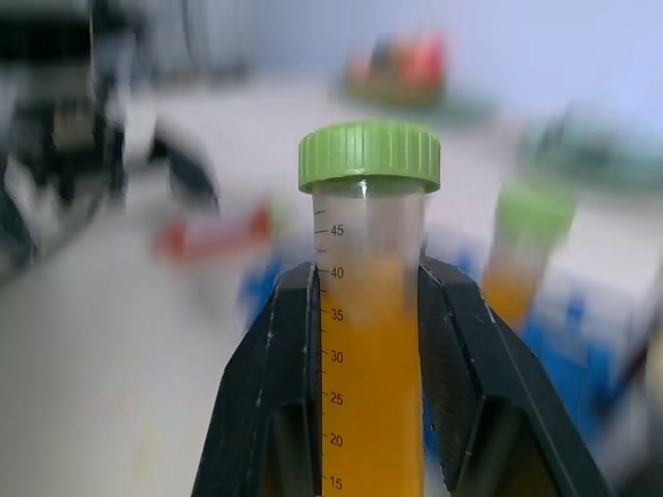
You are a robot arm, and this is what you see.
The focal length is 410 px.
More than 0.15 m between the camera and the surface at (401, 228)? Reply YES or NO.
NO.
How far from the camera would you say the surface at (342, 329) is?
0.088 m.
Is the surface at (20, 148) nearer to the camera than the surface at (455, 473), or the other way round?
The surface at (455, 473).
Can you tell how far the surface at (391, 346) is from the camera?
0.087 m.
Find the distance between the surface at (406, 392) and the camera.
0.090 m.
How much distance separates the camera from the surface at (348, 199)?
0.085 m.
